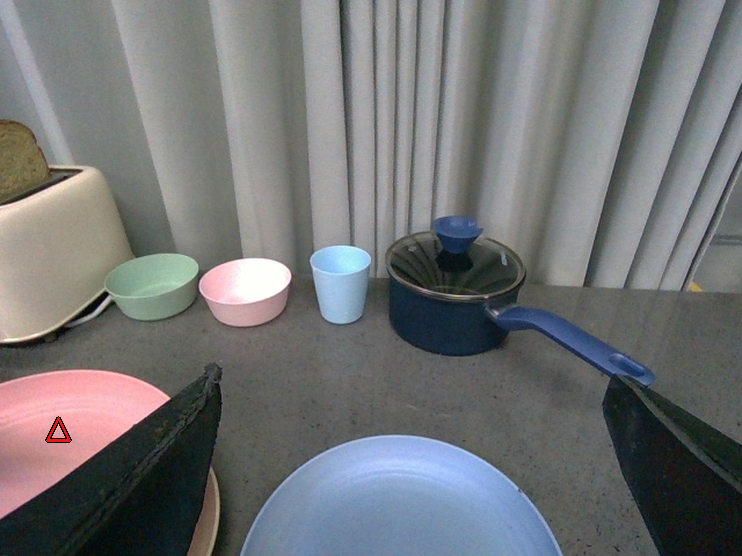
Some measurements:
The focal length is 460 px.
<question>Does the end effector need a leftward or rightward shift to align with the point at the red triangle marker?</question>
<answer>left</answer>
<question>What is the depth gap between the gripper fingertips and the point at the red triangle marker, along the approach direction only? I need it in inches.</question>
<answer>8.3 inches</answer>
